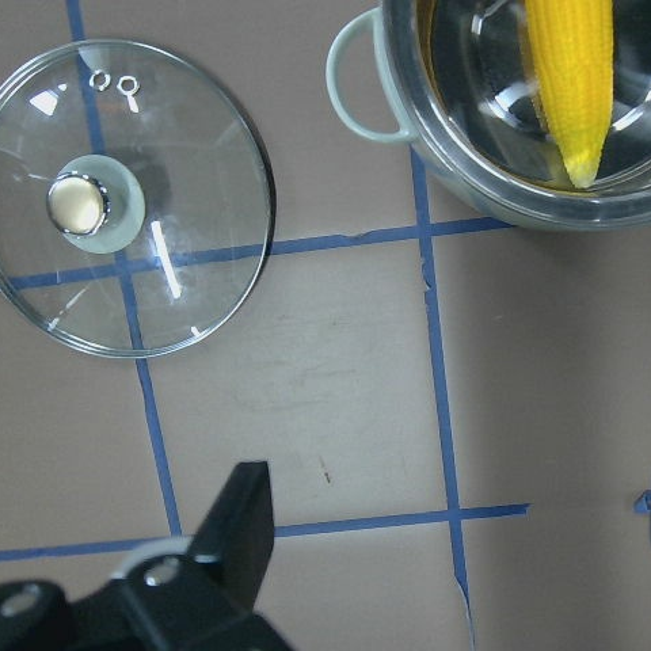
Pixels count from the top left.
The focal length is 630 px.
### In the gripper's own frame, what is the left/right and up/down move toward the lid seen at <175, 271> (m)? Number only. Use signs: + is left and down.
+0.205, -0.009

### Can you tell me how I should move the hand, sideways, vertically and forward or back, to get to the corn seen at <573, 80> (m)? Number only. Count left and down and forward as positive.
-0.076, -0.134, +0.250

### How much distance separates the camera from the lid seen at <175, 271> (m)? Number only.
0.490

